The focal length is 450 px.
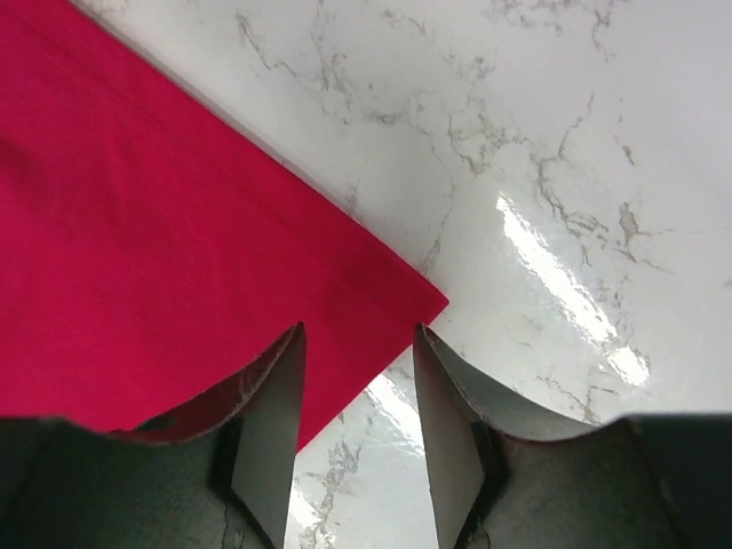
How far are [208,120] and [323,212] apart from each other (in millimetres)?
54

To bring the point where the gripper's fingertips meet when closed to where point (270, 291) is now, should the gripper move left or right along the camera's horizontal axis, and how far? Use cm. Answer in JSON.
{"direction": "left", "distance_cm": 3.4}

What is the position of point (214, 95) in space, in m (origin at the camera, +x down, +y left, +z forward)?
(-0.065, 0.054, 0.160)

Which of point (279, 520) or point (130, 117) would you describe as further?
point (130, 117)

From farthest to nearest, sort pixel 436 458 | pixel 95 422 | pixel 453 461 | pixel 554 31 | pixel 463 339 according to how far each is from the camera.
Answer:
pixel 95 422 > pixel 463 339 > pixel 554 31 > pixel 436 458 > pixel 453 461

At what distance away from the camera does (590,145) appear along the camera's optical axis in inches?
5.60

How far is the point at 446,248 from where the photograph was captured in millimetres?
157

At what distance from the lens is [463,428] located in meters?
0.079

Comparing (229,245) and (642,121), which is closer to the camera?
(642,121)

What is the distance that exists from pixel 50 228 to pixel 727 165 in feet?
0.803

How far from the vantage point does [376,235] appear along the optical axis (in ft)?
0.526

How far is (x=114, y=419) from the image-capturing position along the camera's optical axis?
0.643 ft

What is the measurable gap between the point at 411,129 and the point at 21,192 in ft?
0.519

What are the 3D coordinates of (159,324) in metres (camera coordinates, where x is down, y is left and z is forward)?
(0.020, 0.084, 0.182)

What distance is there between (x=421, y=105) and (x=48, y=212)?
0.503 ft

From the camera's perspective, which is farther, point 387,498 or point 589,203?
point 387,498

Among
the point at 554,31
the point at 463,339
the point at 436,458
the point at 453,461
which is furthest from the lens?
the point at 463,339

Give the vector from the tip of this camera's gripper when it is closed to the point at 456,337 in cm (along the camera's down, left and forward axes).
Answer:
(0.2, -3.6, 1.4)

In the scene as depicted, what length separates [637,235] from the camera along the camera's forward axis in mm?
145

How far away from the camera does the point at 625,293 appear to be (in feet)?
0.491

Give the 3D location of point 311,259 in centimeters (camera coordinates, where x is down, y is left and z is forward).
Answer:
(-0.6, 1.9, 16.6)

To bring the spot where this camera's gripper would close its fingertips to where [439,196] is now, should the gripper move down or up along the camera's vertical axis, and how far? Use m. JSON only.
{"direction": "up", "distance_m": 0.048}

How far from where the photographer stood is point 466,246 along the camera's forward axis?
0.156 m

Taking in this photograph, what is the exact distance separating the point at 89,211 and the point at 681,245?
21.5 centimetres

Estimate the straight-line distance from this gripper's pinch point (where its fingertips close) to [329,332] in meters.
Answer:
0.025

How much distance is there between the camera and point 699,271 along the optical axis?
14.4 centimetres
